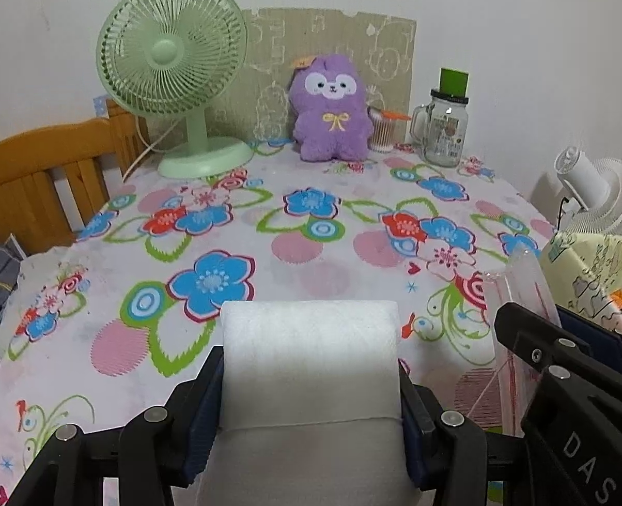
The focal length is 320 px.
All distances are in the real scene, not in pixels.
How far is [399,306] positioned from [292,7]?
0.571 metres

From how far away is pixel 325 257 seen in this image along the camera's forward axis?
32.0cm

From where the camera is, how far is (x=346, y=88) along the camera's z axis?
50.6 cm

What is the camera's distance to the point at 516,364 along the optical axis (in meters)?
0.113

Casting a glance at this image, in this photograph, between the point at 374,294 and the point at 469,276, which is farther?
the point at 469,276

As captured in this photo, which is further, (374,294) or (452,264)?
(452,264)

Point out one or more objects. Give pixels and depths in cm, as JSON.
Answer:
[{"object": "white foam roll", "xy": [309, 366], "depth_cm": 9.6}, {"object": "flowered tablecloth", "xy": [246, 232], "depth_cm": 35.3}]

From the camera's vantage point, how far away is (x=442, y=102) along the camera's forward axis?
0.487 metres

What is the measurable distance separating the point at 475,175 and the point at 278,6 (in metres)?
0.495

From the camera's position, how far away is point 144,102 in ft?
1.208

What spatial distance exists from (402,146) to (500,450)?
0.650 m

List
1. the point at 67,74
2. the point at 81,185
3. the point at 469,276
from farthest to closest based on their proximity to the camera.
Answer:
1. the point at 81,185
2. the point at 67,74
3. the point at 469,276

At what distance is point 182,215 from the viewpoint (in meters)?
0.385

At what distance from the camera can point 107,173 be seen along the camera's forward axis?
2.036 ft

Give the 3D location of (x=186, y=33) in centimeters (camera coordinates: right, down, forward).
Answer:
(-15.5, -28.5, 31.5)

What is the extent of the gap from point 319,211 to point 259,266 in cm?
12.5

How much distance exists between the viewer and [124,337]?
227 mm

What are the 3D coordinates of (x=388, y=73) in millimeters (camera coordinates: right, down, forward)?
(162, -375, 572)
